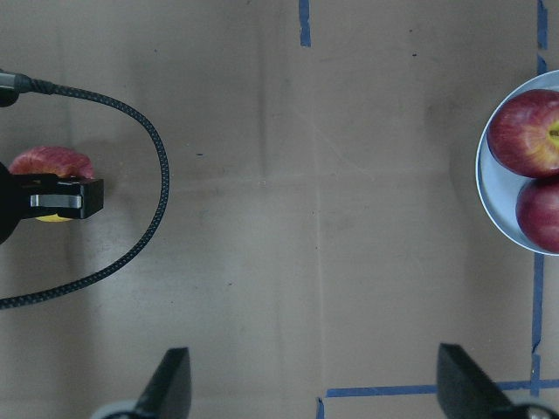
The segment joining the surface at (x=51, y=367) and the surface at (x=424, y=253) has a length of 42 centimetres.
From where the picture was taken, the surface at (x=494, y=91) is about 40 centimetres away.
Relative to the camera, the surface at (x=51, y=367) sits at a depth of 44 centimetres.
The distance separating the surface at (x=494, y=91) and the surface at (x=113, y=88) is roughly 39 centimetres.
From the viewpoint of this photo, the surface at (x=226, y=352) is 44 centimetres away.
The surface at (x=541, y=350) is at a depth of 43 centimetres.
